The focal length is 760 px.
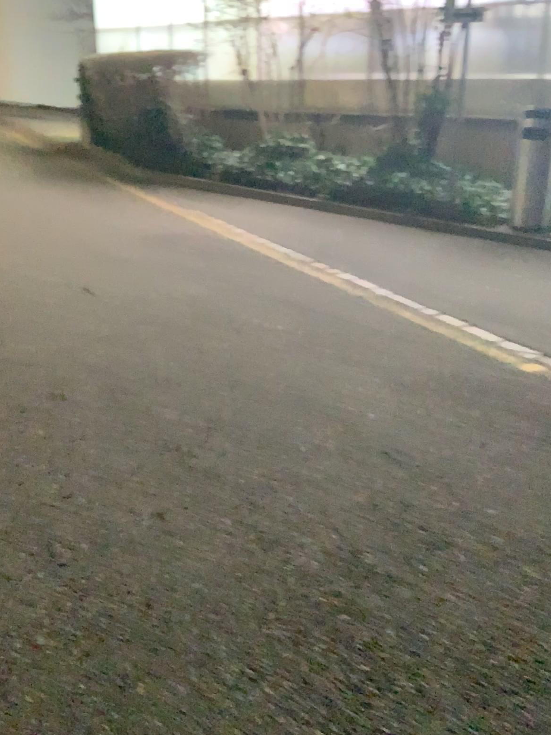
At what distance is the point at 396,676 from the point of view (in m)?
1.97

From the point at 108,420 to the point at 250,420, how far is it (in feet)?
2.01

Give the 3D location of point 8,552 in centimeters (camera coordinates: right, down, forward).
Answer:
(-83, 58, 238)

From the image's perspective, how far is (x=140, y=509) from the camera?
2.63m

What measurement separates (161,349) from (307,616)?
7.08 ft

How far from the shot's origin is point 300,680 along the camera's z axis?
1.94 metres

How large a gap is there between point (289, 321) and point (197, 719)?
2.98 meters

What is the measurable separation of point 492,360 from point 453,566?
1982 mm

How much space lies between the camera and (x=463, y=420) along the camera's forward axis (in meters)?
3.45

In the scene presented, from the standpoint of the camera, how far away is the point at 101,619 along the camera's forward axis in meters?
2.12

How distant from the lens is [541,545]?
2.55 meters

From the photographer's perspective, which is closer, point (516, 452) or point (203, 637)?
point (203, 637)

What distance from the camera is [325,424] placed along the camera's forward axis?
333 centimetres

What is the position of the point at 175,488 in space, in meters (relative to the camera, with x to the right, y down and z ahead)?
(-0.37, 0.44, 2.78)

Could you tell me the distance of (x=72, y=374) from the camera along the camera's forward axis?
3698mm

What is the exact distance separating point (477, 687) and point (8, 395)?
2381mm

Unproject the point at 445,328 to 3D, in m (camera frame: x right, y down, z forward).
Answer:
(1.04, -0.24, 4.62)

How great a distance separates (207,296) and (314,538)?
265cm

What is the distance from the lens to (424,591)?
2.30m
